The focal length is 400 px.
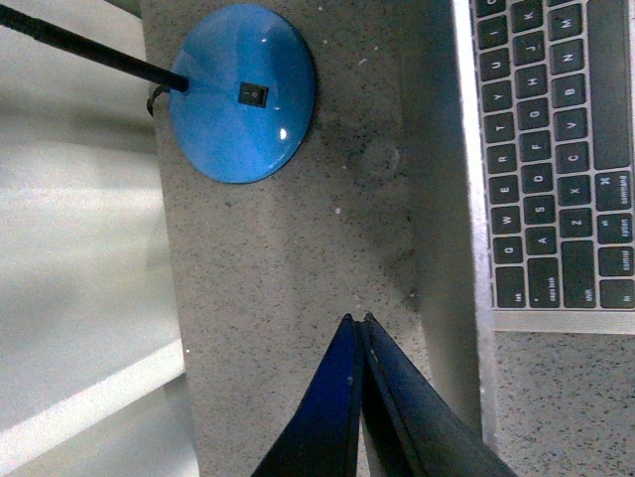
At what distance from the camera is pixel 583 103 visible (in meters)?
0.219

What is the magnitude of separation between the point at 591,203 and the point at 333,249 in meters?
0.166

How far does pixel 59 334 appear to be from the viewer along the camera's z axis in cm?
29.1

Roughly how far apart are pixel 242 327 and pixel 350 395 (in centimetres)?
29.0

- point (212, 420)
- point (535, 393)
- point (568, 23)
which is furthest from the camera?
point (212, 420)

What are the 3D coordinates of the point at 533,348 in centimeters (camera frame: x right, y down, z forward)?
(13.6, 6.5, 24.7)

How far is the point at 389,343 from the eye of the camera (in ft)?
0.283

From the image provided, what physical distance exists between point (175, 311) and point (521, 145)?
328 millimetres

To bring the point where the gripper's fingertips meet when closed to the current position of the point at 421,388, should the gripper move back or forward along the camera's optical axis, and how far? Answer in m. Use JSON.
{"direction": "back", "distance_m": 0.029}

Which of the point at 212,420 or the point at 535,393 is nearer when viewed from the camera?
the point at 535,393

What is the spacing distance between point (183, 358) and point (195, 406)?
48 millimetres

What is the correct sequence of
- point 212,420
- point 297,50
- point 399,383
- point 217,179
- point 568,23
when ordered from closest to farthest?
point 399,383
point 568,23
point 297,50
point 217,179
point 212,420

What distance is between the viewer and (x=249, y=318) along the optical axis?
0.343 metres

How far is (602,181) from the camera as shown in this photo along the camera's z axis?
0.719 feet

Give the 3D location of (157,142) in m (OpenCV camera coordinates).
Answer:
(-0.150, -0.095, 0.369)

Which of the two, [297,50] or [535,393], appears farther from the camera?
[297,50]

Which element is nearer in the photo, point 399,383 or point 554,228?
point 399,383

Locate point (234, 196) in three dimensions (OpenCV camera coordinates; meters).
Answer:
(-0.070, -0.041, 0.337)

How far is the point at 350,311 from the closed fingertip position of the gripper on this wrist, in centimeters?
20.2

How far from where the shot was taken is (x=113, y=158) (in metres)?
0.338

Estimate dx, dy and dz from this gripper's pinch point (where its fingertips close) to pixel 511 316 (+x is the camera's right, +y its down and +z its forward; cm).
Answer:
(11.3, 2.4, 14.6)

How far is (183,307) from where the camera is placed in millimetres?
375

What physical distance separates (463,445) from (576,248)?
0.697 ft

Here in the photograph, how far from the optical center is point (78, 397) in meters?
0.279

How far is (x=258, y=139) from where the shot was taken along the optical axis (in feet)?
0.981

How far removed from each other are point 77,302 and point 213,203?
13.4 cm

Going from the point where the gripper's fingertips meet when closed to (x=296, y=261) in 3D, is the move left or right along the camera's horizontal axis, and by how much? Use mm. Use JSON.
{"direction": "left", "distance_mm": 26}
